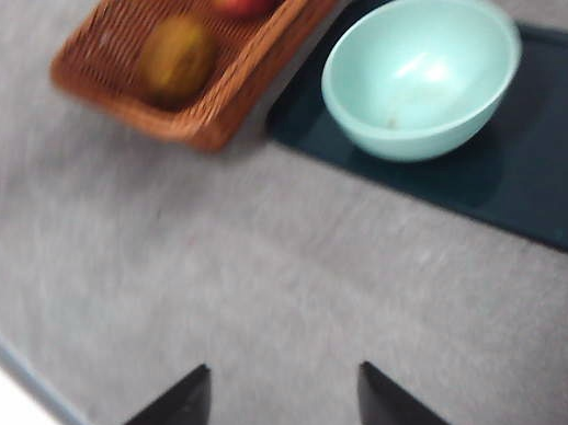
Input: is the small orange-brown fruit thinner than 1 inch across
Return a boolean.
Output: False
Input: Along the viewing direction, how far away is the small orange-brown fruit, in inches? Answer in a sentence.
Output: The small orange-brown fruit lies at roughly 16.2 inches from the camera.
